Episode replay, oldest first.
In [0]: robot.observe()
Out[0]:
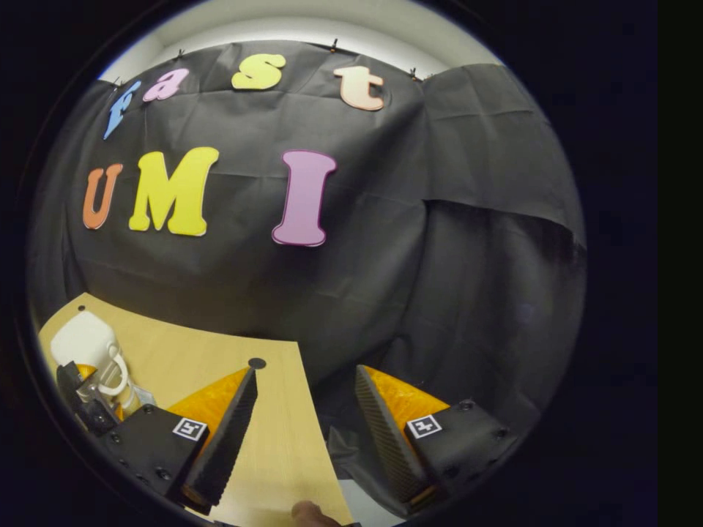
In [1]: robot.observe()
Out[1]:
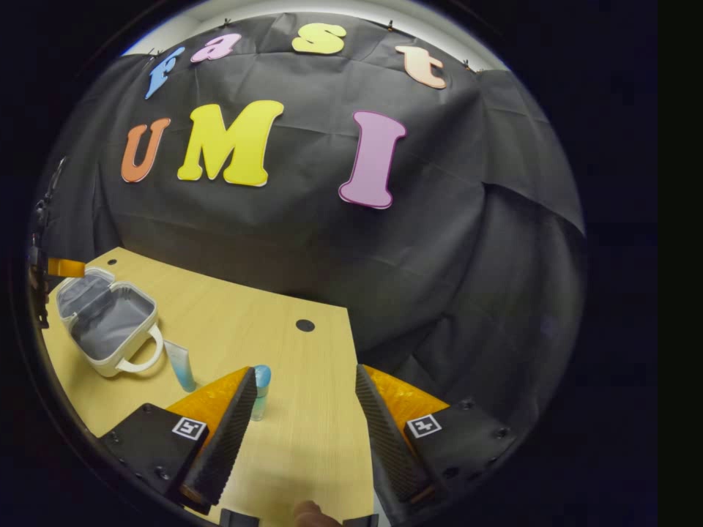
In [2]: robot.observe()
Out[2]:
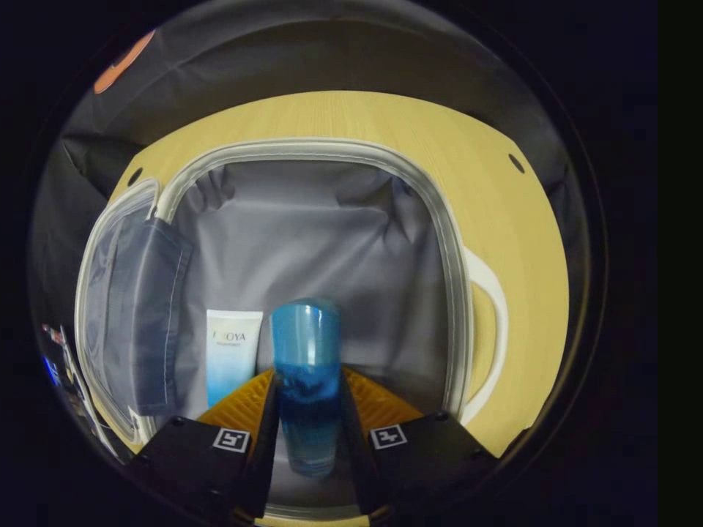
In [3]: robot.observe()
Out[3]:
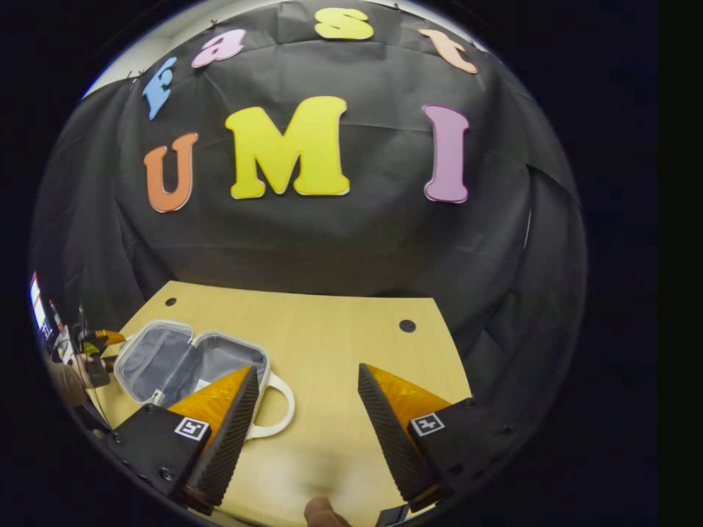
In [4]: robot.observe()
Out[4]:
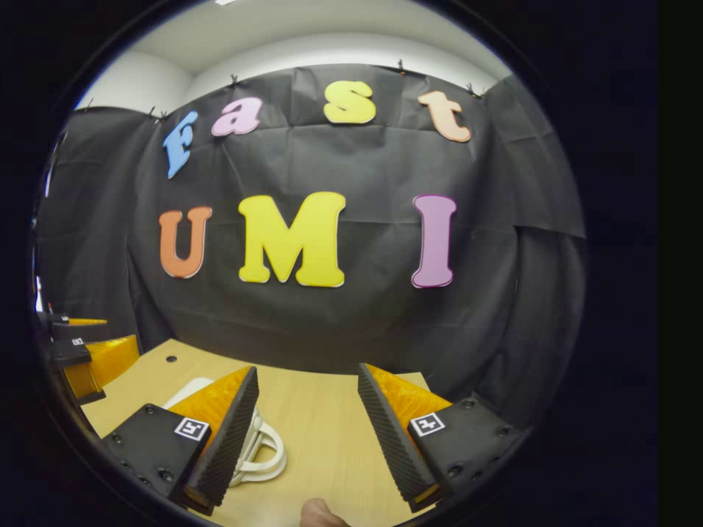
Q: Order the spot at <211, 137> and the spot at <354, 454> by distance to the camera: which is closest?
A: The spot at <354, 454>.
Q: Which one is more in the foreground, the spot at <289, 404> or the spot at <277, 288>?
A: The spot at <289, 404>.
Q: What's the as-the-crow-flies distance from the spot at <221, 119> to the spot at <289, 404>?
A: 1.207 m.
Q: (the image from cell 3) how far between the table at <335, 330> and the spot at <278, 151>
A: 0.566 m.
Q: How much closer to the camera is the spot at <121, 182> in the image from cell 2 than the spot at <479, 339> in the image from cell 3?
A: 0.691 m.
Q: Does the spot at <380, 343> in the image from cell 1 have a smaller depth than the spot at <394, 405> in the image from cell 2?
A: No.
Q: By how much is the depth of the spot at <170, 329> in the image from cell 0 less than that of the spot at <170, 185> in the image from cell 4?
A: 0.192 m.
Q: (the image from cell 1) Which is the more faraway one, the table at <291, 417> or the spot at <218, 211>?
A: The spot at <218, 211>.
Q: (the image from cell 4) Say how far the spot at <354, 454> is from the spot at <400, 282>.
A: 0.560 m.
